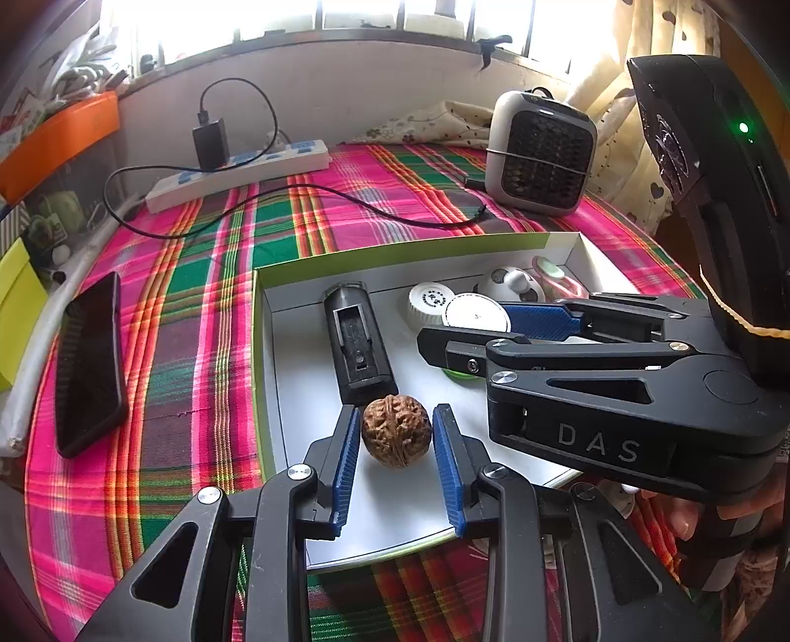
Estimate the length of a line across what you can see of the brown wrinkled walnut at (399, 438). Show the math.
True span ~ 2.9 cm
Edge pixels: (384, 397), (409, 464)
Span in pixels = sqrt((409 - 384)**2 + (464 - 397)**2) = 72 px
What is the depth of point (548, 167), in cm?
24.8
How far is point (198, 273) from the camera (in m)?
0.201
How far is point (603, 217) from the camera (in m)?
0.334
